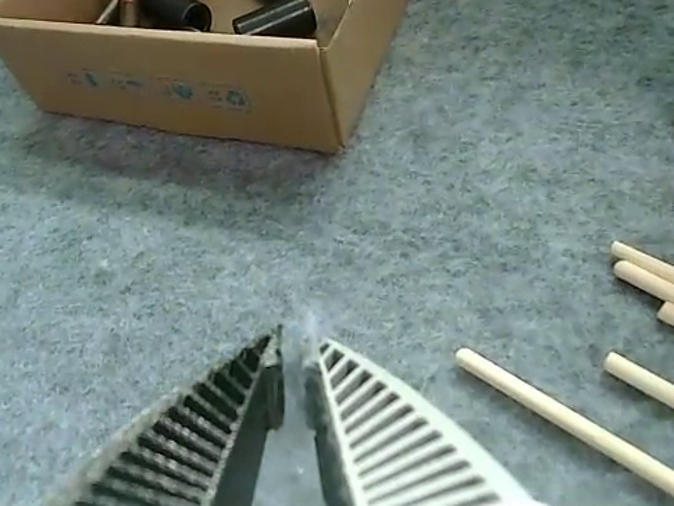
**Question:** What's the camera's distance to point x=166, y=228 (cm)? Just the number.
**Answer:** 23.9

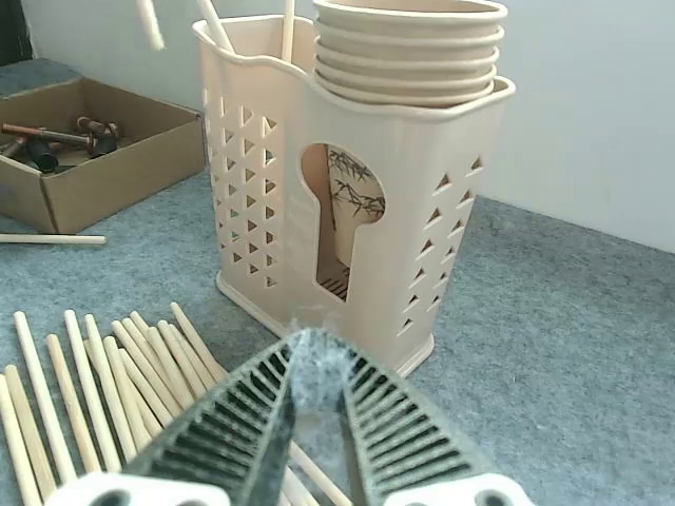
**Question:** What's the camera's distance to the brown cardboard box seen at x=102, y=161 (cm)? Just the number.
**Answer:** 34.3

